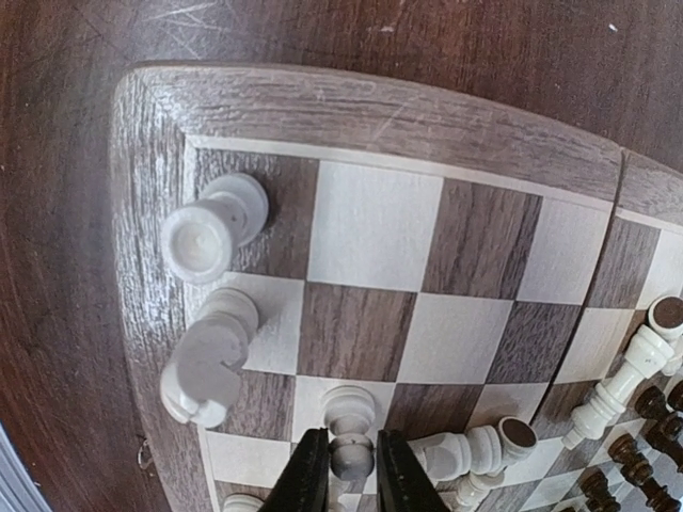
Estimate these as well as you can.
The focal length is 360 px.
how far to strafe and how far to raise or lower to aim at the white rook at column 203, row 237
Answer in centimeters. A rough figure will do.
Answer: 2 centimeters left, then 7 centimeters up
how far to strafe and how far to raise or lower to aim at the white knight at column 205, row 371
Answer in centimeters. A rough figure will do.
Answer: 3 centimeters left, then 4 centimeters up
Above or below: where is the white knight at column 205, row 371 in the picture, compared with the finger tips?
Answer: above
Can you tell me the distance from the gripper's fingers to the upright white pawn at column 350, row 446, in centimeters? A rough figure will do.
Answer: approx. 1 centimeter
